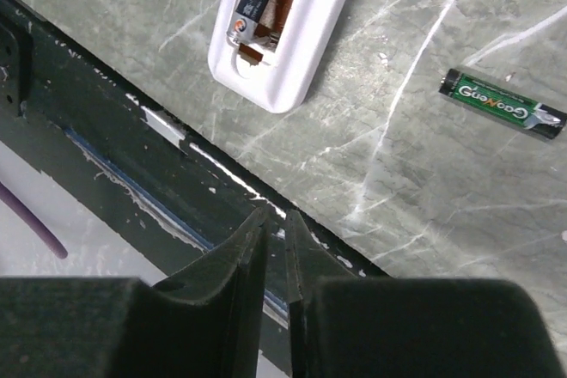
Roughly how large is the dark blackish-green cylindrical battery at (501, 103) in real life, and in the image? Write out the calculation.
True size ≈ 4.2 cm
Opposite edges: (444, 80), (562, 128)
Size in the image = √((562 − 444)² + (128 − 80)²) = 127 px
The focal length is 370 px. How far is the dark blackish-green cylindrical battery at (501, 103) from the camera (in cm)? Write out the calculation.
Distance from the camera = focal length × true size ÷ size in the image = 370 × 4.2 ÷ 127 = 12.2 cm
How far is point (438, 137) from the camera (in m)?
0.154
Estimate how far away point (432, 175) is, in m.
0.162
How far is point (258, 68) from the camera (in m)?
0.155
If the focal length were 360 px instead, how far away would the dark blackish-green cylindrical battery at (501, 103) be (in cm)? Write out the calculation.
Distance from the camera = focal length × true size ÷ size in the image = 360 × 4.2 ÷ 127 = 11.9 cm
